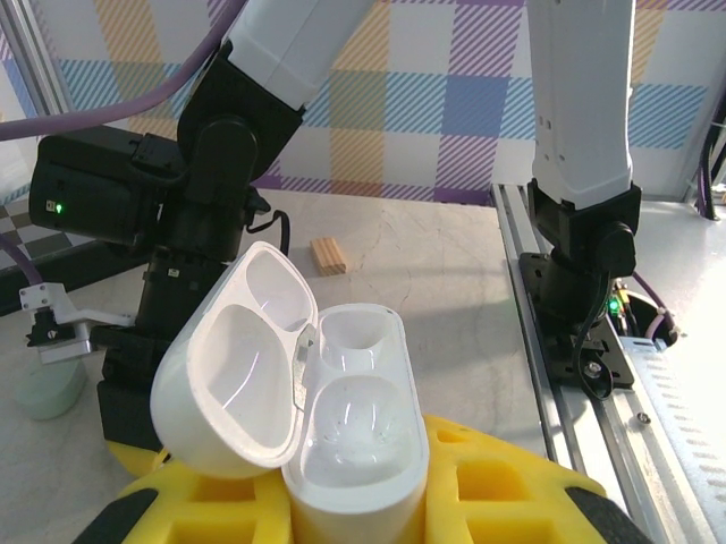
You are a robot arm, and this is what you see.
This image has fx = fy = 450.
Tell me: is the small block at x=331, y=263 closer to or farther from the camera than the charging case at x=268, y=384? farther
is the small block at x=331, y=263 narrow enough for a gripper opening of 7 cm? yes
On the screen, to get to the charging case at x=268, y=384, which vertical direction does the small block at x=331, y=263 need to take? down
